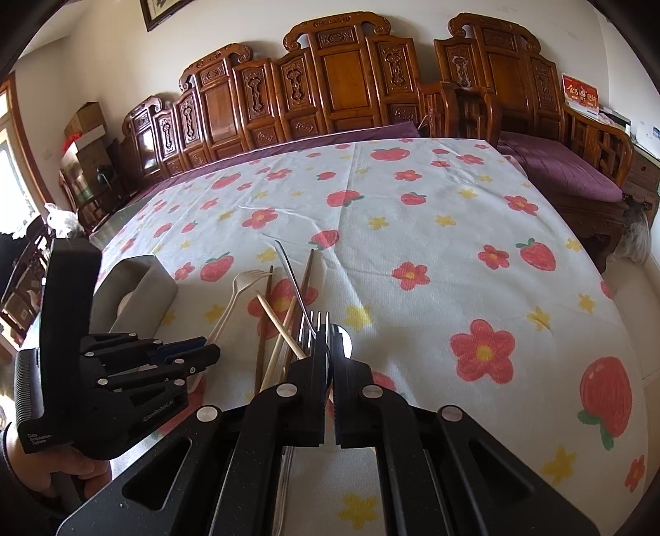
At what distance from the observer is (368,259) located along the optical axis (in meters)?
0.26

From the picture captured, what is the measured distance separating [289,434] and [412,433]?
37 mm

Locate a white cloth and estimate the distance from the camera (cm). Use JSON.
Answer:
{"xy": [433, 247], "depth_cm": 24.8}

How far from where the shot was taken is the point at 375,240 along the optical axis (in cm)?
27.4

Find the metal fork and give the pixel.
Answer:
(316, 325)

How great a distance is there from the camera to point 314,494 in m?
0.12

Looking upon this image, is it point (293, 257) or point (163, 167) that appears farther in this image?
point (163, 167)

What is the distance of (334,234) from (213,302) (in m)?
0.16

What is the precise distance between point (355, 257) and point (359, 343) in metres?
0.10

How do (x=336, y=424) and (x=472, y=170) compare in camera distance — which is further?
(x=472, y=170)

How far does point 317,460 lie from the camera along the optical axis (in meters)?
0.14

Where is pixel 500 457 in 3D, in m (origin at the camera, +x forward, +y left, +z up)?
(0.042, -0.045, -0.047)

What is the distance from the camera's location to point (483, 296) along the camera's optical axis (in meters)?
0.19

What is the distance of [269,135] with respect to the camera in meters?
1.15

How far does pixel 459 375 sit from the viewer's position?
0.15 m

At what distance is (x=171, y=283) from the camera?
0.912 ft

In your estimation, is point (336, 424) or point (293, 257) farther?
point (293, 257)

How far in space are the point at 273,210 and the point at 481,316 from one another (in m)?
0.32

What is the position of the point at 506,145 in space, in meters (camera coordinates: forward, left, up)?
(0.628, -0.616, 0.460)
